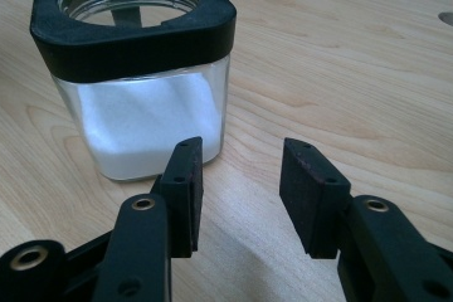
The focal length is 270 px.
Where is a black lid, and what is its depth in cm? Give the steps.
Pixel: (91, 53)
Endpoints: (35, 41), (232, 41)
Span in pixels = 232 − 35 = 197 px
Actual span ≈ 6.6 cm
Depth = focal length × actual span ÷ span in pixels = 270 × 6.6 ÷ 197 = 9.0 cm
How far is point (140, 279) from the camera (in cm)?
4.9
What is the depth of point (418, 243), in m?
0.055
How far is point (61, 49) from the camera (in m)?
0.084
